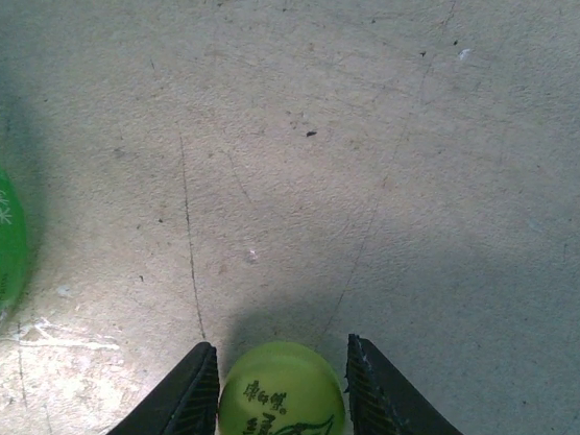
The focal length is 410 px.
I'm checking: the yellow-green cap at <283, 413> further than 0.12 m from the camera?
No.

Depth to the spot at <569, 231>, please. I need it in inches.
I'd estimate 4.1 in.

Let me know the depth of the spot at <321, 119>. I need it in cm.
10.5 cm or so.

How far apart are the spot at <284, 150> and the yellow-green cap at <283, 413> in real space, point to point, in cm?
Approximately 6.2 cm.

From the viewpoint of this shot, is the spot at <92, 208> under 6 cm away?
No.

